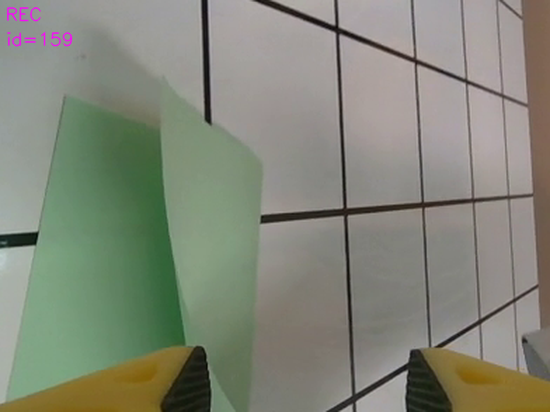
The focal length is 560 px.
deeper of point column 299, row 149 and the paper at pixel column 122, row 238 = point column 299, row 149
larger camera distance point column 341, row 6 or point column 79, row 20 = point column 341, row 6
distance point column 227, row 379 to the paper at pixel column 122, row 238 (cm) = 7.7
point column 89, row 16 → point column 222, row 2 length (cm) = 6.6
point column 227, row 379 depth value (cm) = 22.9
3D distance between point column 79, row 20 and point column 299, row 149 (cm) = 12.3
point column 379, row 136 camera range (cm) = 33.3
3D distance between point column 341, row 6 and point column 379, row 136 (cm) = 8.0
